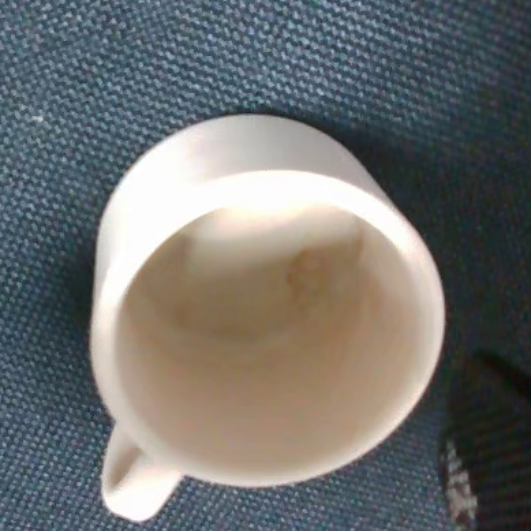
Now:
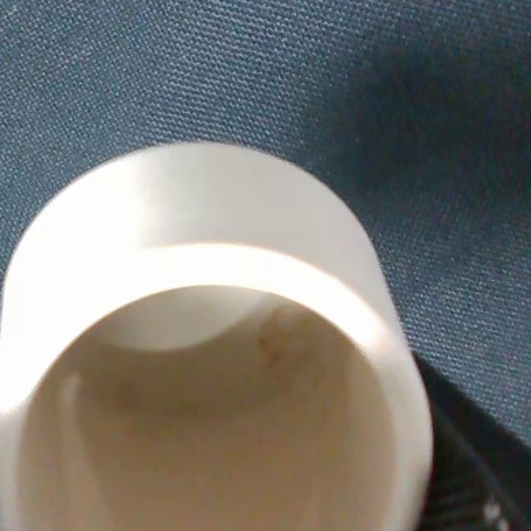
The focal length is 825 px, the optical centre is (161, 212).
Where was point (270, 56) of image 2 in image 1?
out of view
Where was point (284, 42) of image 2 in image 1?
out of view
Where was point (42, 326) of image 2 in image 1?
moved
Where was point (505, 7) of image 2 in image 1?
out of view
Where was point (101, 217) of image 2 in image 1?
moved
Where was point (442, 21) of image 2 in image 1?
out of view
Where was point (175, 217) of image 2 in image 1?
moved
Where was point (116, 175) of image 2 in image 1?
moved
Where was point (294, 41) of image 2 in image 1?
out of view
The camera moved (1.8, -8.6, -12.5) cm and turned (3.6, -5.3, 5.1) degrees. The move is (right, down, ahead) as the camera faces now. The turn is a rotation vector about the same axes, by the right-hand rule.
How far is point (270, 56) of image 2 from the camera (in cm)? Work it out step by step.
Same point in image 1: out of view, so can't triangulate
Estimated depth ≈ 23.8 cm
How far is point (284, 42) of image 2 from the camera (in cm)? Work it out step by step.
Same point in image 1: out of view, so can't triangulate
Estimated depth ≈ 23.6 cm
